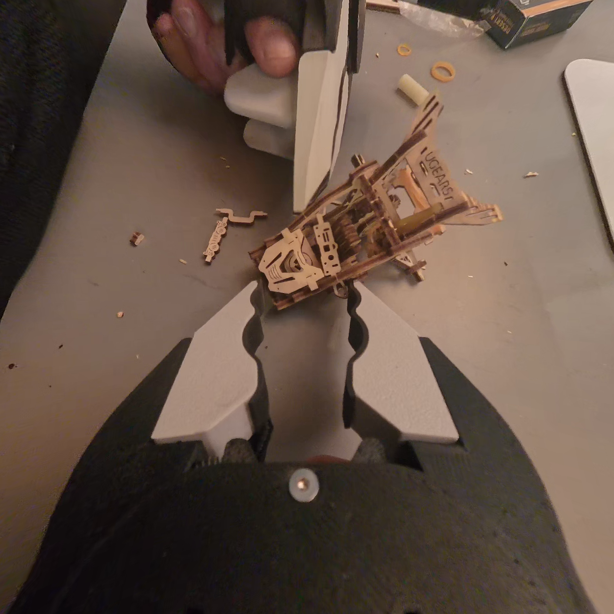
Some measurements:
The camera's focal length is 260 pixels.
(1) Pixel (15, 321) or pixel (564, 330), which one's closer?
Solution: pixel (15, 321)
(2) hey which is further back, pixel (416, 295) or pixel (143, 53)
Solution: pixel (143, 53)
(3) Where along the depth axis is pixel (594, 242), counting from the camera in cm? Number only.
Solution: 19.1
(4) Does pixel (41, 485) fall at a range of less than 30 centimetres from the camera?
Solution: yes
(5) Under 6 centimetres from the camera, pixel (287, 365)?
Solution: no
